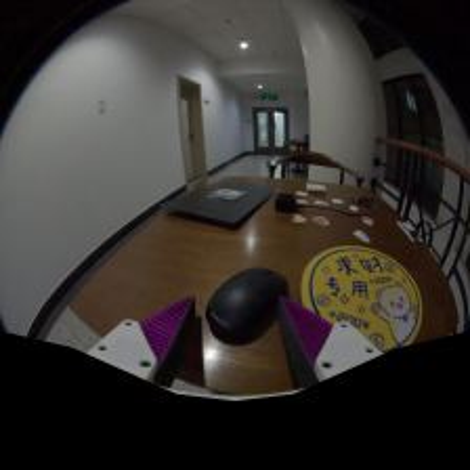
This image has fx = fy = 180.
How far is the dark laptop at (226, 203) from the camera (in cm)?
47.4
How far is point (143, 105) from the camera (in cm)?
159.9
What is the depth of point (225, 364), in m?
0.142
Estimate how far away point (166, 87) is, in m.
1.847
